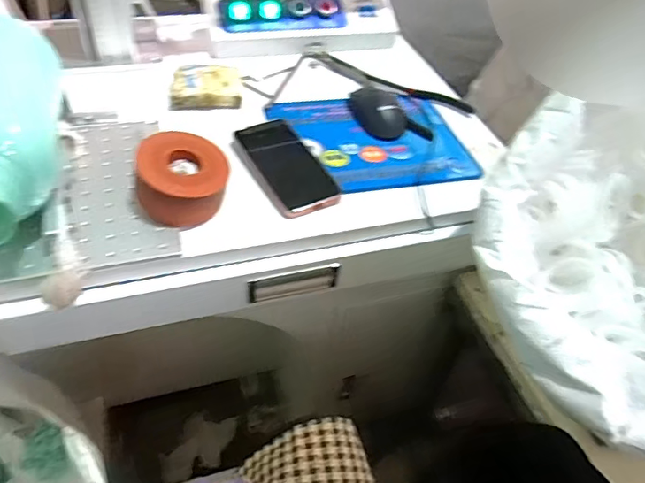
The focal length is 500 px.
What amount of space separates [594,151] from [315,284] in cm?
32.9

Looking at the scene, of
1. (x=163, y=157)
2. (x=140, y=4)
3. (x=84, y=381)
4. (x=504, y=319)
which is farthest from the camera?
(x=84, y=381)

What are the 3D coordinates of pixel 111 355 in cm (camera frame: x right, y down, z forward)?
(-43.5, 23.5, 101.5)

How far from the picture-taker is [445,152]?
2.171 feet

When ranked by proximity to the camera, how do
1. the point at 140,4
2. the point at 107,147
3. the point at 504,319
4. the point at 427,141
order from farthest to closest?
the point at 140,4 → the point at 427,141 → the point at 107,147 → the point at 504,319

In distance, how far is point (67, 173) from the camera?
54.7cm

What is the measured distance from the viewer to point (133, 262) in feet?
1.610

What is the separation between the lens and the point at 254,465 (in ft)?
1.605

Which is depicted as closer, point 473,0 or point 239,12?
point 239,12

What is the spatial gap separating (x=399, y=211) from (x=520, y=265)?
167 millimetres

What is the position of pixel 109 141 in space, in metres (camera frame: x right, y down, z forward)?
(-0.264, -0.123, 0.612)

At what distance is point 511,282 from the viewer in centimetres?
43.9

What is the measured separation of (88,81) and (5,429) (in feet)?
1.901

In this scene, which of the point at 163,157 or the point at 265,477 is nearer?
the point at 265,477

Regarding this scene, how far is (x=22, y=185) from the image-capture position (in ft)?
1.435

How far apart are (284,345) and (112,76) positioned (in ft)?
1.645

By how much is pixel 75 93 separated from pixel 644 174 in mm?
680

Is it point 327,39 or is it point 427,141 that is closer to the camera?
point 427,141

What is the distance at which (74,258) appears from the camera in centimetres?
46.1

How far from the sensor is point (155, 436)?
1.047m

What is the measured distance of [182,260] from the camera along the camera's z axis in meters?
0.508

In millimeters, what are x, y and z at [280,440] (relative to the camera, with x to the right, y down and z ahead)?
(-41, 195, 487)

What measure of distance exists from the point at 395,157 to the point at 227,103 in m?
0.245
